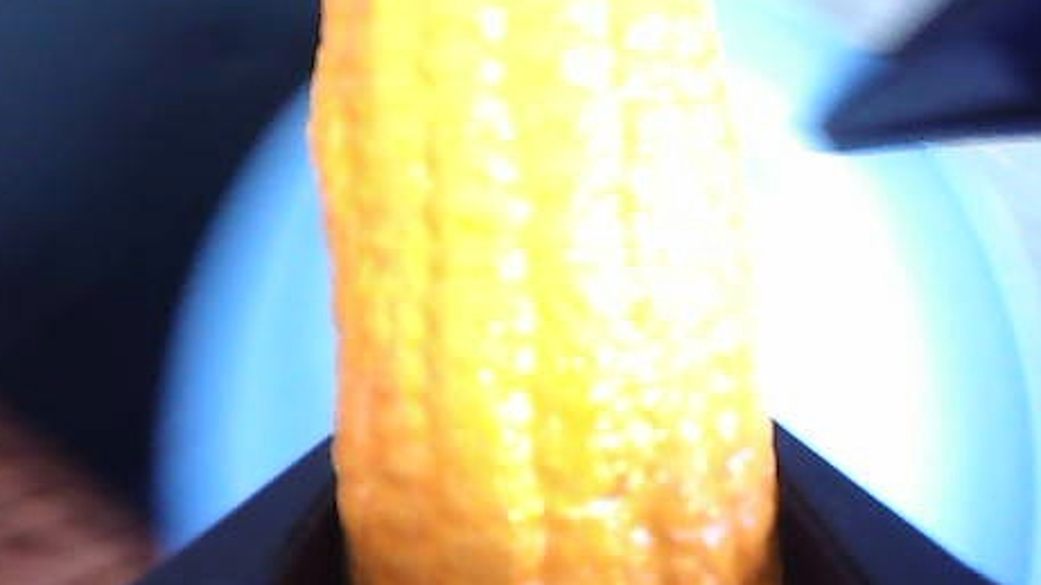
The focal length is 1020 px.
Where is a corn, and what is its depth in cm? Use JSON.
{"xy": [534, 265], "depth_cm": 8.3}
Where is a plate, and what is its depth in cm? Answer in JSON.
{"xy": [884, 376], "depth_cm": 30.3}
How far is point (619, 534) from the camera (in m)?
0.08
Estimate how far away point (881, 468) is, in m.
0.29
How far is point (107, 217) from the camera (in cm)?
27.2
